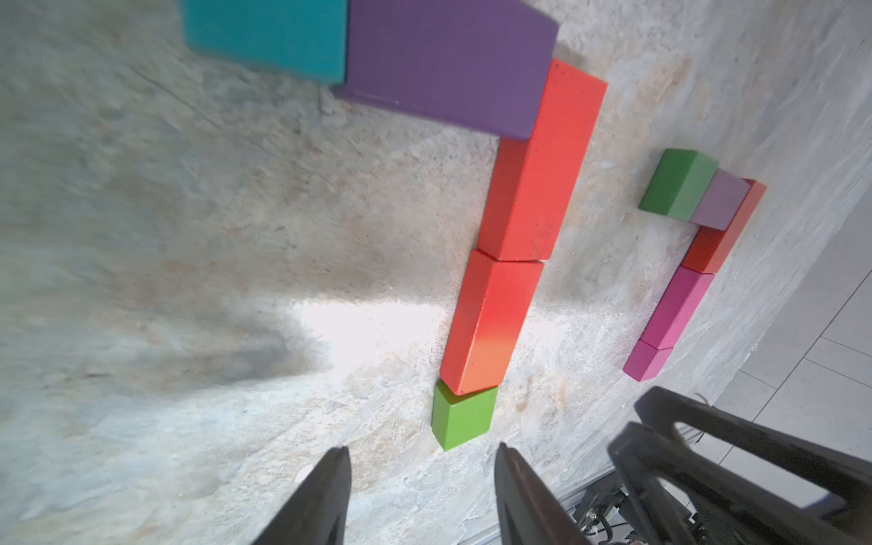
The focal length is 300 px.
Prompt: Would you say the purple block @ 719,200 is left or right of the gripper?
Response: right

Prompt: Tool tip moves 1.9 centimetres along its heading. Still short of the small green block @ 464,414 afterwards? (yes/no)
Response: Yes

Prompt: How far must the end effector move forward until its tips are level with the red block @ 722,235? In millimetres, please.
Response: 130

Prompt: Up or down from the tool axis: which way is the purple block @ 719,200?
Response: up

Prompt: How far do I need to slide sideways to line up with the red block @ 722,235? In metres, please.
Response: 0.196 right

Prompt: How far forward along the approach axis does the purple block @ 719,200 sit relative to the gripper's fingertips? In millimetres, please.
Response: 114

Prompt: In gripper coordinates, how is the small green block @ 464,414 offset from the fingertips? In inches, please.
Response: 0.7 right / 1.1 down / 1.5 forward

